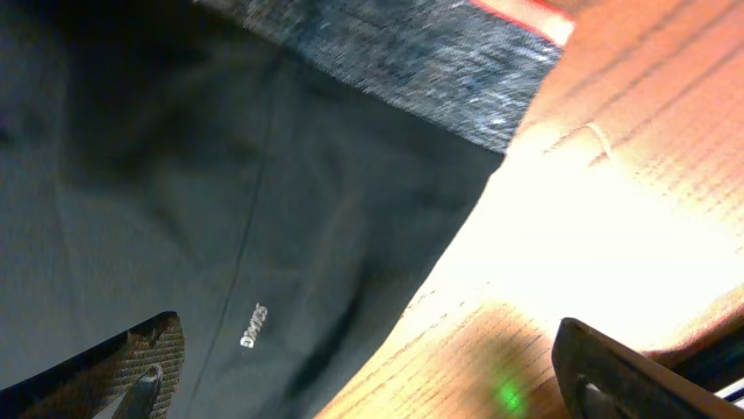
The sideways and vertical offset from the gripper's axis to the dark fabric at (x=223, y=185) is 62 mm left and 13 mm up.
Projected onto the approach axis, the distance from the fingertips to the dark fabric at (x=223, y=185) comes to 77 mm.
